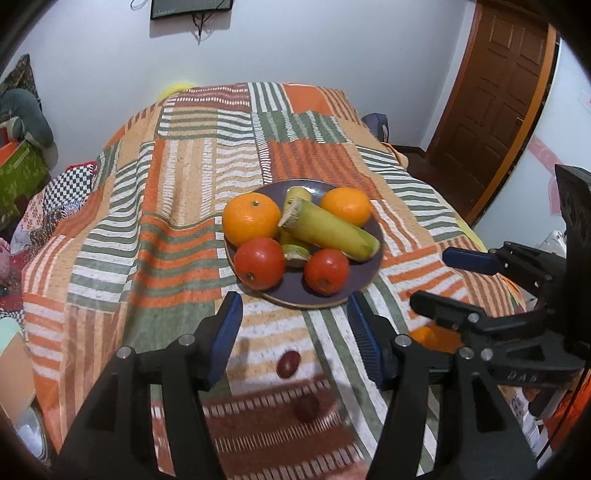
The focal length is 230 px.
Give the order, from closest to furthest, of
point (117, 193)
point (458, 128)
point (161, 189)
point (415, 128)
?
point (161, 189) → point (117, 193) → point (458, 128) → point (415, 128)

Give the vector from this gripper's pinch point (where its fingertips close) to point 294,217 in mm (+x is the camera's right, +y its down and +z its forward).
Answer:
(-2, -54, 77)

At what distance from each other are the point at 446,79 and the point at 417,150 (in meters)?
0.820

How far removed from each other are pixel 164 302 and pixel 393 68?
6.005ft

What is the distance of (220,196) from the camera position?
302mm

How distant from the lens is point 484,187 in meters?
1.358

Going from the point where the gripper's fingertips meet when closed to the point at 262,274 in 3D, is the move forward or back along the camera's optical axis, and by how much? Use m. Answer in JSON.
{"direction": "forward", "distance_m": 0.065}

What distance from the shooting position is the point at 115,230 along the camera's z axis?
245 mm

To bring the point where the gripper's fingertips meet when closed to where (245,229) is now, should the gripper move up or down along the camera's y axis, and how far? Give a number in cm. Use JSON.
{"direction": "up", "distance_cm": 4.4}

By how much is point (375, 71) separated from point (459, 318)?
1.677 meters

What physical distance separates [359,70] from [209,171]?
1400 millimetres

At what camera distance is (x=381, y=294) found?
23.0 centimetres

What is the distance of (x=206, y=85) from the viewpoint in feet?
3.086

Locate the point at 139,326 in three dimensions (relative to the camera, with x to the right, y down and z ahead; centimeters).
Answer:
(-15.7, 8.8, 17.5)

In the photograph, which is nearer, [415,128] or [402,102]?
[402,102]

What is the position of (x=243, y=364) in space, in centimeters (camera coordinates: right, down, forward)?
(-4.7, 11.2, 17.4)

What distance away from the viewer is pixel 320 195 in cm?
31.8

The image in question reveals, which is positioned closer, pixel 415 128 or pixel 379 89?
pixel 379 89

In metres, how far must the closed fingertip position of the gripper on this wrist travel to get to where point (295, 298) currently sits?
0.090

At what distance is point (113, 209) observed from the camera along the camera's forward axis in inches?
11.10

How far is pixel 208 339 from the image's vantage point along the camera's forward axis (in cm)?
7.7

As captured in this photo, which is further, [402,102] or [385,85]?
[402,102]

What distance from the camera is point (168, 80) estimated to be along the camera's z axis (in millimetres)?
820

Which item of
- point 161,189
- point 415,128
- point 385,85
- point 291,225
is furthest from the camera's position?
point 415,128

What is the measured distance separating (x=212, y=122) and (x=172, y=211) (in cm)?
22.2

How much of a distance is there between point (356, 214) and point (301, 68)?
124.8 cm

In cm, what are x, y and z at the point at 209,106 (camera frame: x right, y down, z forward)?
(-18.5, -28.0, 39.9)
